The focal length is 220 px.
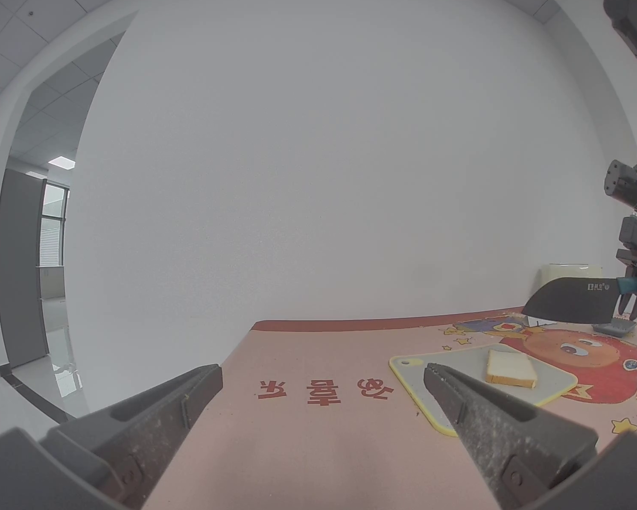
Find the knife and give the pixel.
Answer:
(577, 300)

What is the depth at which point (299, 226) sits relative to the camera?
2.084 feet

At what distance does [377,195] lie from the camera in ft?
2.122

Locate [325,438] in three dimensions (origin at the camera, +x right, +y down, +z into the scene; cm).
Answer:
(0.8, 18.4, 18.2)

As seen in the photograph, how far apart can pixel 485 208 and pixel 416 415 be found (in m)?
0.735

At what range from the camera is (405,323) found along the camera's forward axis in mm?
573

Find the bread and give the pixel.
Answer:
(512, 368)

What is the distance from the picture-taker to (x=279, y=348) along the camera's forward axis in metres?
0.419

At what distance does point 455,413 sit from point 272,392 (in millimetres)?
259

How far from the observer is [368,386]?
0.280 m

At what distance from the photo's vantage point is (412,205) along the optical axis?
0.649 metres

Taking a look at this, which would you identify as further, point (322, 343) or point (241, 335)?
point (241, 335)

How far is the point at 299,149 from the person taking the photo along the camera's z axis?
643mm

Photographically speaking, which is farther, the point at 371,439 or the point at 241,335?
the point at 241,335

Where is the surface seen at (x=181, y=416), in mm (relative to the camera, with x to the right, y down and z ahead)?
(-50, 59, 61)

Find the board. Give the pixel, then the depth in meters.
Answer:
(465, 362), 0.315 meters

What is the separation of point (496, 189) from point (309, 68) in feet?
2.618

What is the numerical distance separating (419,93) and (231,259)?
86.8 cm

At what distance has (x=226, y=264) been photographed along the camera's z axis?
620 mm

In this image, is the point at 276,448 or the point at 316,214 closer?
the point at 276,448
